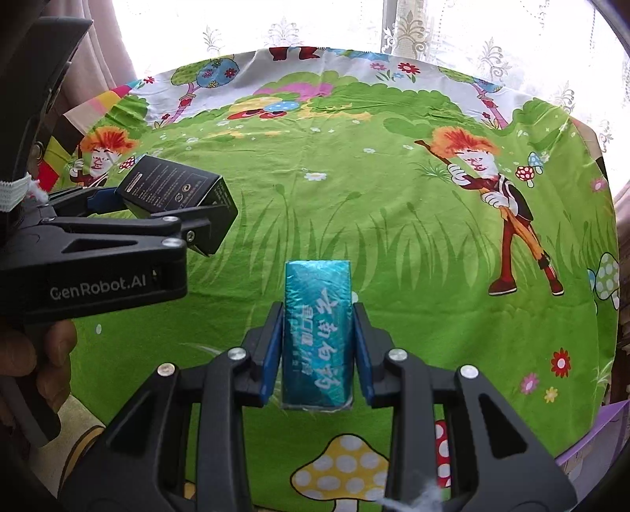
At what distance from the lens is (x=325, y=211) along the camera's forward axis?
0.206 m

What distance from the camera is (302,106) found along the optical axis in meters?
0.326

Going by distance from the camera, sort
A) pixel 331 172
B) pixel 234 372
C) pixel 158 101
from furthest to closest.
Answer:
pixel 158 101, pixel 331 172, pixel 234 372

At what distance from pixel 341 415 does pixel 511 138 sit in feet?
1.412

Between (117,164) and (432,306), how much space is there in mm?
482

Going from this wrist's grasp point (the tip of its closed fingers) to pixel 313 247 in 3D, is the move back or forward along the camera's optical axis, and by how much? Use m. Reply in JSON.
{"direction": "forward", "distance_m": 0.057}

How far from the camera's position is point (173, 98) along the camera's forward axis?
1.242 ft

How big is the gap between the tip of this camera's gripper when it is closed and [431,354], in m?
0.083

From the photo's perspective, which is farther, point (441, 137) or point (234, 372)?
point (441, 137)

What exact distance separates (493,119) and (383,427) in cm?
46.4

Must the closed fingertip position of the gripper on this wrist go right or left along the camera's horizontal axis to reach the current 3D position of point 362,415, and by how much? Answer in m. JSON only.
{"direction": "right", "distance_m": 0.025}

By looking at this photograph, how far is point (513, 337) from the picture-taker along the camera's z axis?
135 millimetres

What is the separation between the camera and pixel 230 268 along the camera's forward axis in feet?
0.589

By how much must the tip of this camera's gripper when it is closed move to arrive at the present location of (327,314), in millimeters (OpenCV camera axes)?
(3, -7, -29)

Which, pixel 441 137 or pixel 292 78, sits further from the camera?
pixel 292 78

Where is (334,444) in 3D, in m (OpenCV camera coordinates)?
(0.009, 0.122, 0.110)

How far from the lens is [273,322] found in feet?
0.315

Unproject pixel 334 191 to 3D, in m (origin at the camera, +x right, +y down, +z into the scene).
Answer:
(0.014, -0.049, 0.219)

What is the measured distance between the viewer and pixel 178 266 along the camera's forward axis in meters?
0.069

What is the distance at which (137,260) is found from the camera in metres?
0.063

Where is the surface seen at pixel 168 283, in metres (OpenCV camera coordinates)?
(-0.052, 0.013, 0.071)

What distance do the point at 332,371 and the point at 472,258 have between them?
15.6 cm

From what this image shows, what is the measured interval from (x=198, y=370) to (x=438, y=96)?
1.547ft

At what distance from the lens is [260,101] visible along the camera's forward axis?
0.350 metres

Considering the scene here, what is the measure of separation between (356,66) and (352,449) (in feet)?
1.740

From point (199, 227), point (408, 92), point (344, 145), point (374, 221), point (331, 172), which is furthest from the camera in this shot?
point (408, 92)
